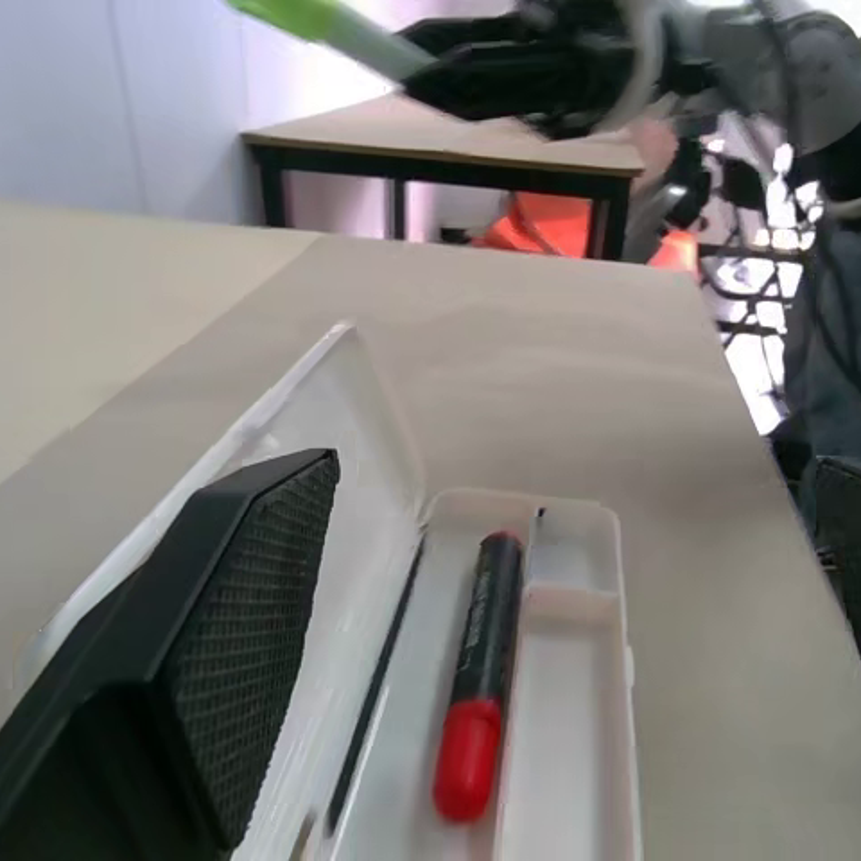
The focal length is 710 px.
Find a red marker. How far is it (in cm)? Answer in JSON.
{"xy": [470, 734], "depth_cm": 20.6}
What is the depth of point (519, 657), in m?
0.247
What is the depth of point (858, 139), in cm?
33.5
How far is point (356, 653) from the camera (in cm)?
23.5
